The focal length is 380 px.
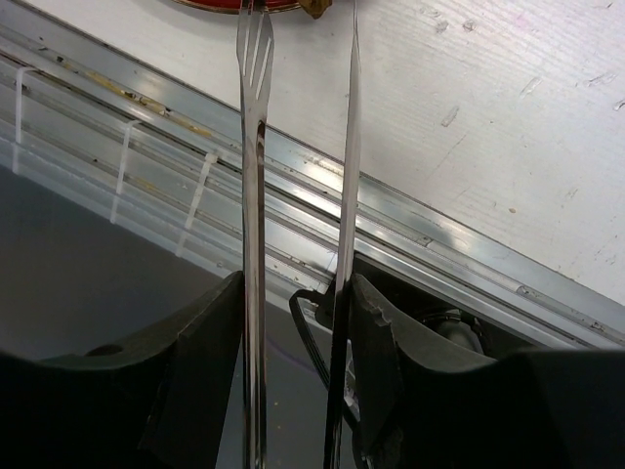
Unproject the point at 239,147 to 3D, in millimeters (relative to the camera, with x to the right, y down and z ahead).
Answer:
(-56, -71, 291)

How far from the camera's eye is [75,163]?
32.5cm

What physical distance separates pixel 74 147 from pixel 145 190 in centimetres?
7.0

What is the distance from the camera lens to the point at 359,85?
0.819 ft

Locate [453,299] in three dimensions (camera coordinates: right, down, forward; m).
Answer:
(0.107, 0.045, 0.289)

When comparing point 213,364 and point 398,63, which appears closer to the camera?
point 213,364

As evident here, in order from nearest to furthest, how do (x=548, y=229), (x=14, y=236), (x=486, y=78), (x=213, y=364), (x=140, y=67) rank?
1. (x=213, y=364)
2. (x=486, y=78)
3. (x=548, y=229)
4. (x=140, y=67)
5. (x=14, y=236)

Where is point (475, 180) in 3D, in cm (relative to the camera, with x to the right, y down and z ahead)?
(10.9, -4.0, 25.6)

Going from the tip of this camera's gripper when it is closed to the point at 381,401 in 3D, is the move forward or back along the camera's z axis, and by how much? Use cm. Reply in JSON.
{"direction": "back", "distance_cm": 7.1}

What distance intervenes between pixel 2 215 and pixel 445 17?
0.414 meters

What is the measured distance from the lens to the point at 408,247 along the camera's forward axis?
29.2 centimetres

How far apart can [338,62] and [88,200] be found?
0.807 ft

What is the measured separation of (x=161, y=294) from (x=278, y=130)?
193 mm

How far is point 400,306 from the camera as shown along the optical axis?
0.293 m

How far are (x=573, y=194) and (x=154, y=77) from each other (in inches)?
12.04

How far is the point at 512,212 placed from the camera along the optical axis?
10.17 inches

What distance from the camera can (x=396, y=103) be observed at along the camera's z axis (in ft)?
0.817

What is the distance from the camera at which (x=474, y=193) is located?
0.260m

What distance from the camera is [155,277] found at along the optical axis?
13.80 inches

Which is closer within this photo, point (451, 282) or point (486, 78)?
point (486, 78)

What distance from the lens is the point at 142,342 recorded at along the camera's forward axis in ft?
0.263

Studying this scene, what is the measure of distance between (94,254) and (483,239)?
0.338m

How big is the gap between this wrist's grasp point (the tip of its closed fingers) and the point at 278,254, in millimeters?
167

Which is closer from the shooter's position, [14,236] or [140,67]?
[140,67]

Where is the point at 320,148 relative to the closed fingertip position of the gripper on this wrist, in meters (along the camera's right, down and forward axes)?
(0.012, -0.082, 0.123)

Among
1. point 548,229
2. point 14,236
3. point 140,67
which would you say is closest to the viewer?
point 548,229

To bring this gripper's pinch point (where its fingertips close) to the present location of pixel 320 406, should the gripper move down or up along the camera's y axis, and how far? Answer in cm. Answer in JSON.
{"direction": "down", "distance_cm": 14.4}
